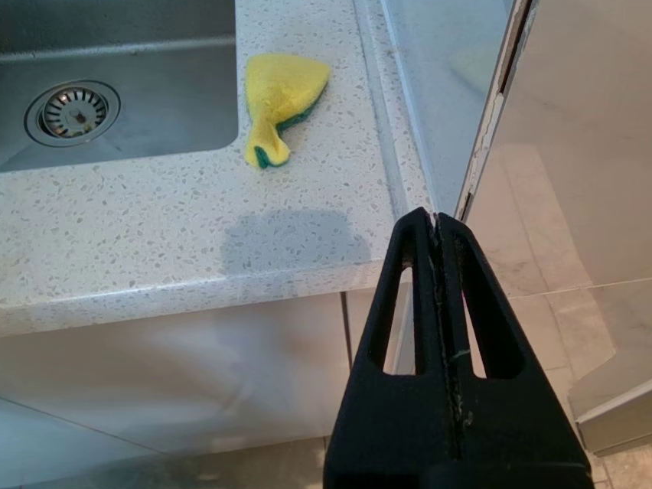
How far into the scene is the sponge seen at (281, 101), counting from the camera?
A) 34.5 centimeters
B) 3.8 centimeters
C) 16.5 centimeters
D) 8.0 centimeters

A

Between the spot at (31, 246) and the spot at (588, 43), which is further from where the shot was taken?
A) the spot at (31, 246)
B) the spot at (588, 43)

A

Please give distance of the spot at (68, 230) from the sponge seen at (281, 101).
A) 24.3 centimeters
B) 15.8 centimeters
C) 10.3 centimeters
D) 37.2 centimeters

B

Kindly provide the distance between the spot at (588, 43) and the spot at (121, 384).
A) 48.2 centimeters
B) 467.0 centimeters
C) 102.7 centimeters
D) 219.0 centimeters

A

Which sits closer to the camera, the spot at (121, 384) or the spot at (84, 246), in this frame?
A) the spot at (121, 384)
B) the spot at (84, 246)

B

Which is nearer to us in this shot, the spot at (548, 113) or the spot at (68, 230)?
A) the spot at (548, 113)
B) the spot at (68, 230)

A

